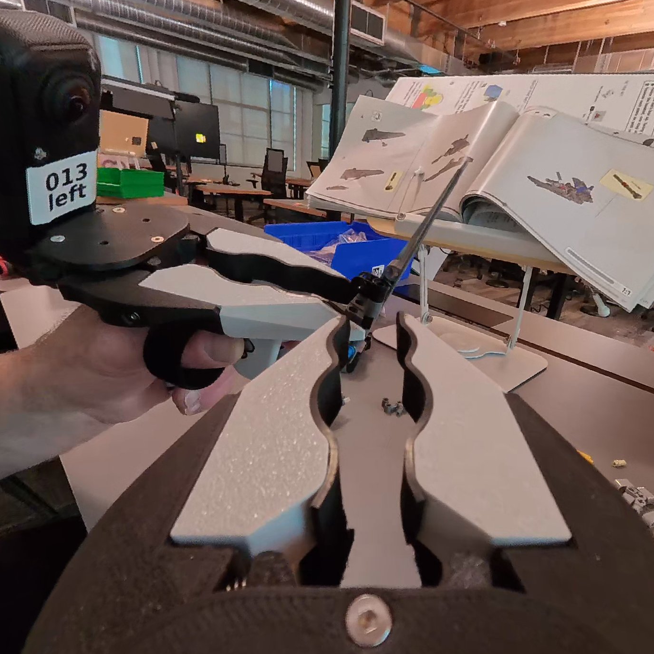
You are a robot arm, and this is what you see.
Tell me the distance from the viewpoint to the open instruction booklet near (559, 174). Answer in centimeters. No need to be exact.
about 42cm
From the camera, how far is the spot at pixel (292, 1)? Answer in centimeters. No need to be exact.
about 486cm
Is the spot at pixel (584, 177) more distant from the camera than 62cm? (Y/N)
N
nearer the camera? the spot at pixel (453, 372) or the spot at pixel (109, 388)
the spot at pixel (453, 372)
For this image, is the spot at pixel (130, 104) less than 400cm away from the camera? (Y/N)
Y
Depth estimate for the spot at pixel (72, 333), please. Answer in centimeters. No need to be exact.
about 22cm
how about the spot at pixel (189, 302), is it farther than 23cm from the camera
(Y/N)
N
